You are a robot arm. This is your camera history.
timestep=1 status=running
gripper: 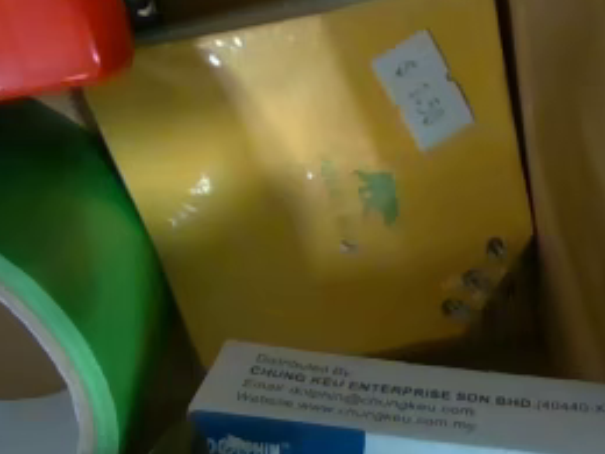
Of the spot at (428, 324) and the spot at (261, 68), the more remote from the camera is the spot at (428, 324).
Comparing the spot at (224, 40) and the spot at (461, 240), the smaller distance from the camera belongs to the spot at (224, 40).
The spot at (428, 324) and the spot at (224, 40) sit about 7.7 cm from each other.
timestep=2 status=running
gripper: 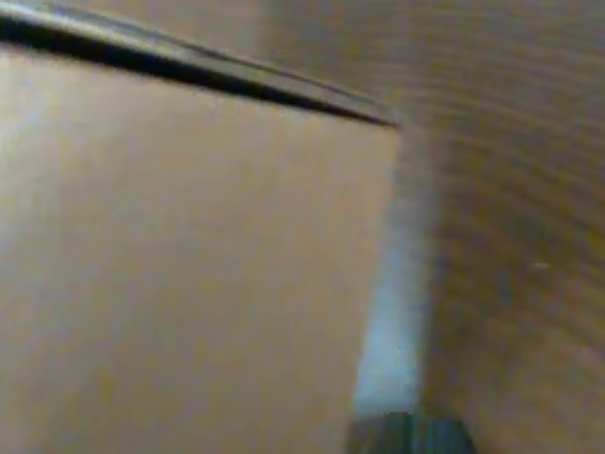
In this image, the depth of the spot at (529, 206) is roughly 17.8 cm.
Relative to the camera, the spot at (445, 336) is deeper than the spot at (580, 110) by 3.6 cm.
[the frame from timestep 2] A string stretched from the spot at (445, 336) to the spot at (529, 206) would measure 4.5 cm.
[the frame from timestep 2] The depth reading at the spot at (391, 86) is 22.3 cm.
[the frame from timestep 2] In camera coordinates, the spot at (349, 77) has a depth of 24.0 cm.
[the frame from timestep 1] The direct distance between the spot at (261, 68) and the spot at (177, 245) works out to 4.3 cm.
